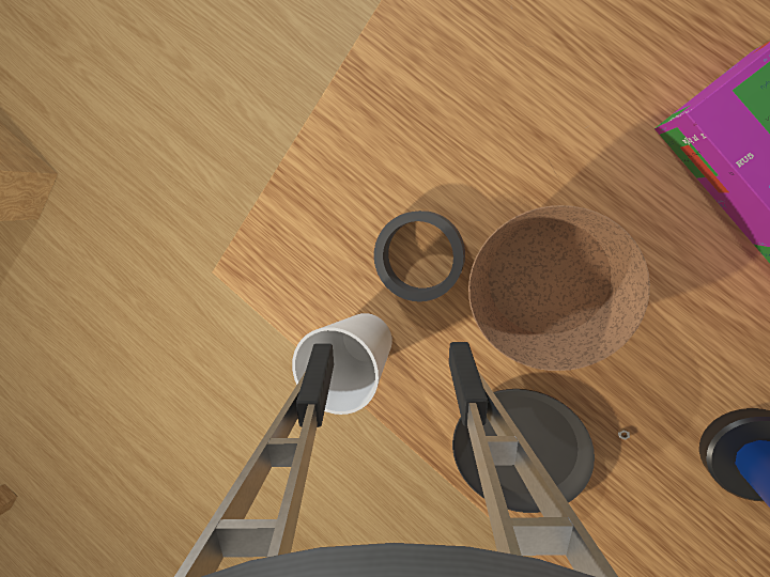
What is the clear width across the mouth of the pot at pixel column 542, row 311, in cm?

15

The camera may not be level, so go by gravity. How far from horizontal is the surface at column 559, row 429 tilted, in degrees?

0

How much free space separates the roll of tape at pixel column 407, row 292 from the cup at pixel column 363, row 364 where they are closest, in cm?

4

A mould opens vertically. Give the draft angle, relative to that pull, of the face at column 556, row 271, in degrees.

90

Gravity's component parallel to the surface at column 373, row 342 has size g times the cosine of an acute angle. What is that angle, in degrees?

7

